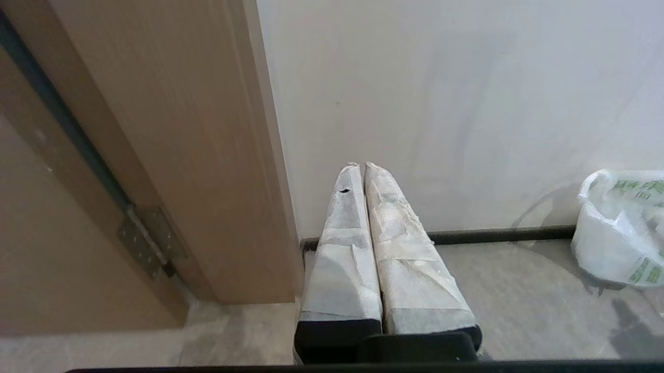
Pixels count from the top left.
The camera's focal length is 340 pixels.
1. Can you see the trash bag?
yep
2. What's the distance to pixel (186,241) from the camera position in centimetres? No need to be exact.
Approximately 63 centimetres.
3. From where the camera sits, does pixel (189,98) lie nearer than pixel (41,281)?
yep
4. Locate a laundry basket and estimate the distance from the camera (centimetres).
This photo doesn't show any laundry basket.
